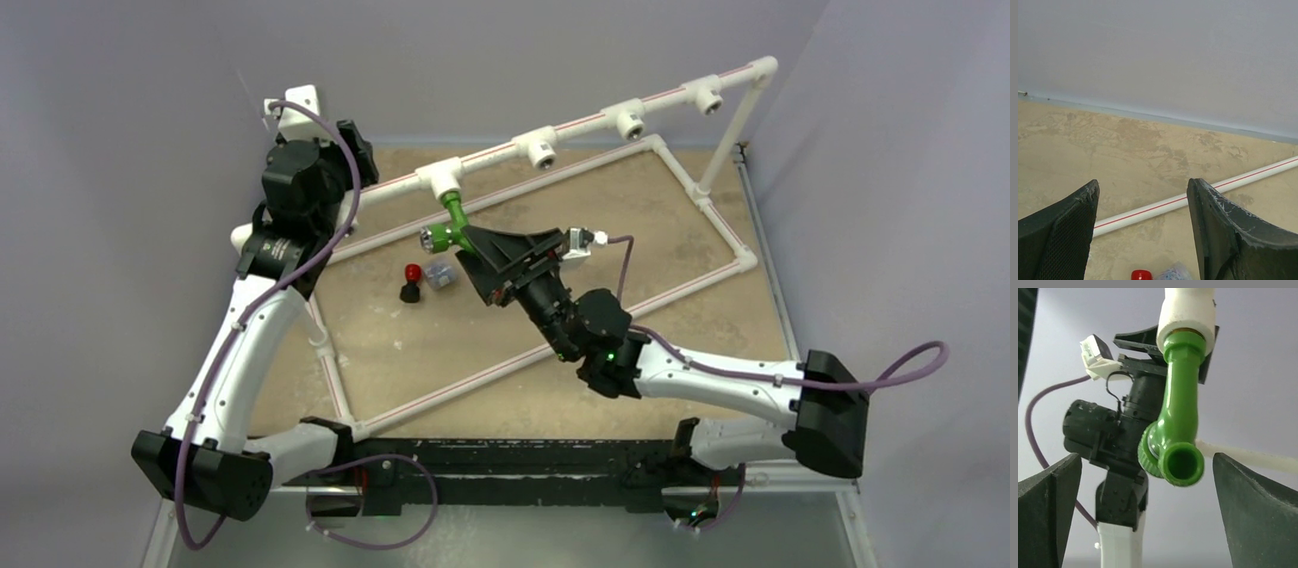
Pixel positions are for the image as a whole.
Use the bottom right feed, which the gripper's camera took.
How much space is there between your fingertips and the tee @ (1187, 311)?
(A) 4.5 cm
(B) 9.2 cm
B
From the tips of the fingers, how far forward along the approach axis is the green faucet @ (1180, 422)?
0.8 cm
Is my end effector aligned on the green faucet @ (1180, 422) inside 1 cm?
(A) Yes
(B) No
B
